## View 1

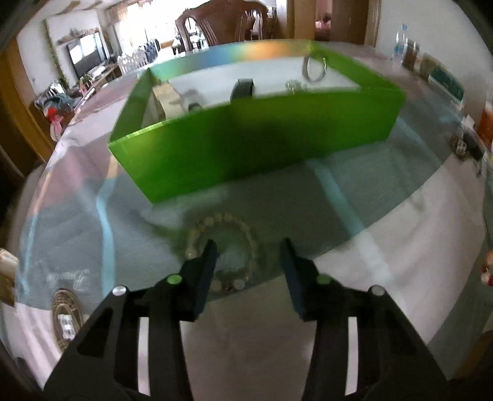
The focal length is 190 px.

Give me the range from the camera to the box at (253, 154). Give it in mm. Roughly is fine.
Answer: 140 millimeters
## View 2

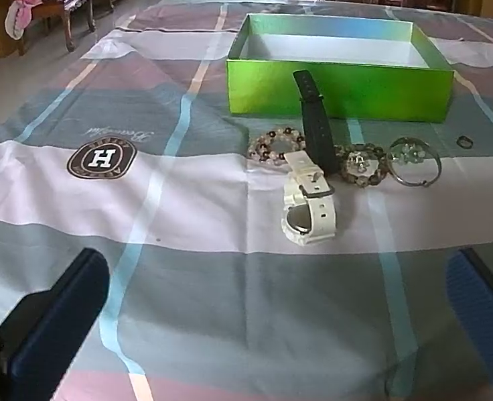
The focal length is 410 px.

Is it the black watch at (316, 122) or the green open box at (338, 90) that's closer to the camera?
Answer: The black watch
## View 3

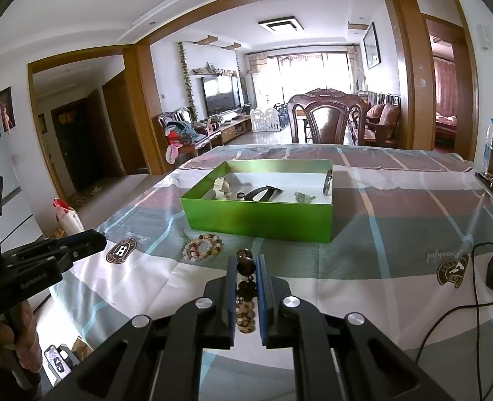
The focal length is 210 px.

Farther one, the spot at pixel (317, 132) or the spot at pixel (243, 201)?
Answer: The spot at pixel (317, 132)
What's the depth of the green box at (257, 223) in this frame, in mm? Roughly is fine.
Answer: 349 millimeters
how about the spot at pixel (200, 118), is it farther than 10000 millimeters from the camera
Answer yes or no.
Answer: No
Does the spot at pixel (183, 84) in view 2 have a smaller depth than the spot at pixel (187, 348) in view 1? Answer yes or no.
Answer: No
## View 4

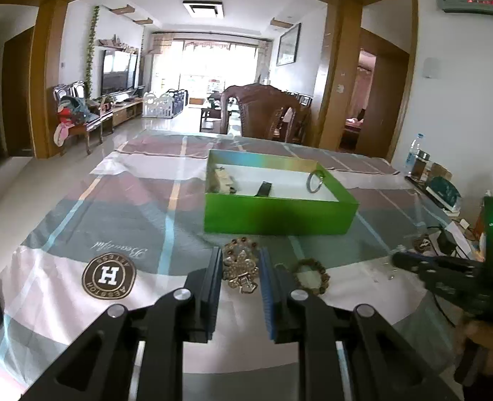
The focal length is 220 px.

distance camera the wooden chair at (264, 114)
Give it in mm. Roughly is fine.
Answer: 1143 millimeters
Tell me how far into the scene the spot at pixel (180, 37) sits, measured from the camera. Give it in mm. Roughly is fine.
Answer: 4526 millimeters
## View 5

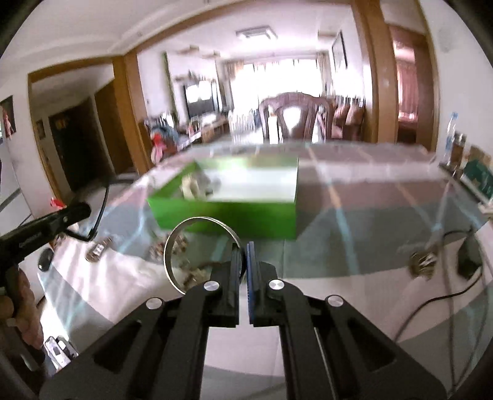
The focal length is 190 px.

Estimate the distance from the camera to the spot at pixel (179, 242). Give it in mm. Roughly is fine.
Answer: 325 millimeters
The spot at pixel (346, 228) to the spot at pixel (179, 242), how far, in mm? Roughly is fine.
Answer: 301 millimeters
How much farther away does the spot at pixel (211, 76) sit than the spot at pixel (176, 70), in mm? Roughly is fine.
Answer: 1361 millimeters
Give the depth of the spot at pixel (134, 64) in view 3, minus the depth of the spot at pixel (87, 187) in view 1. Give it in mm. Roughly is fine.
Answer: 2327 millimeters
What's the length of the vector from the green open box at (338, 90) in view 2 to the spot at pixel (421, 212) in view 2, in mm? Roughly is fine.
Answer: 185 millimeters
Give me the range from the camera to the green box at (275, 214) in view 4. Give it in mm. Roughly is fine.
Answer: 348 millimeters
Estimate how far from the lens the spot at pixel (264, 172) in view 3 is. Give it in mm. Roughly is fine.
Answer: 521 millimeters
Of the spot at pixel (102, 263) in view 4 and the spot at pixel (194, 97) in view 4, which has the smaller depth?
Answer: The spot at pixel (102, 263) in view 4
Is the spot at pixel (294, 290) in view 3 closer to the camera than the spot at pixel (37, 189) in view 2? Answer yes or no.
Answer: Yes
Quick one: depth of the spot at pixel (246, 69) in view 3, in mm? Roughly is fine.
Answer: 5447 millimeters
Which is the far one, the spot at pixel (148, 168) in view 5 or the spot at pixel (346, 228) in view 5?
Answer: The spot at pixel (148, 168) in view 5
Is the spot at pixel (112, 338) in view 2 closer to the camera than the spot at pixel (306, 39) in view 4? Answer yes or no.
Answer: Yes
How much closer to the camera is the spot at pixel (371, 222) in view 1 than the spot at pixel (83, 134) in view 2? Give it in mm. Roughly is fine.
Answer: 345 millimeters
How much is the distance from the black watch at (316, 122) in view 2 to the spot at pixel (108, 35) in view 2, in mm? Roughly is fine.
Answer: 566 millimeters
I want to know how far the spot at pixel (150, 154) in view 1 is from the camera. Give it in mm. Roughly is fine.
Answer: 110 millimeters
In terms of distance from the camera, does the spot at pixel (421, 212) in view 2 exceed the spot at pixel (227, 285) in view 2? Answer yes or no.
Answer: Yes
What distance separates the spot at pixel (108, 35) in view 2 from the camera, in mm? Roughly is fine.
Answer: 755 millimeters
